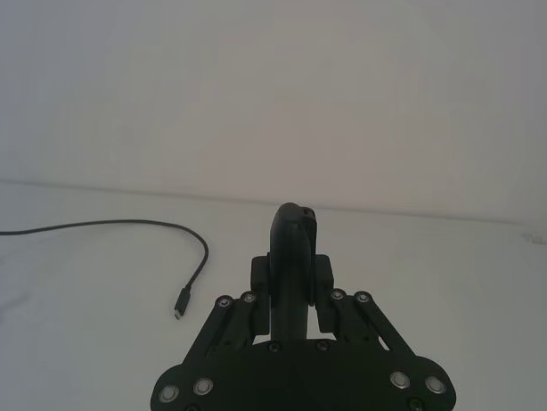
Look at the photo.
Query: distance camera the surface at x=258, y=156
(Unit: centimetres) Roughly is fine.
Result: approx. 53 centimetres
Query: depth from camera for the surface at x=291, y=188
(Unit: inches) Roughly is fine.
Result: approx. 21 inches
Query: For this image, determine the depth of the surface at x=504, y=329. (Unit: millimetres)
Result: approx. 317 millimetres
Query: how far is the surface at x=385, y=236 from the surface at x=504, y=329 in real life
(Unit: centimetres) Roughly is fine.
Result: approx. 16 centimetres
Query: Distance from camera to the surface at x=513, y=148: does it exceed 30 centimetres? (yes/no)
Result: yes
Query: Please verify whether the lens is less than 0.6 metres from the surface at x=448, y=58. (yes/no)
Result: yes
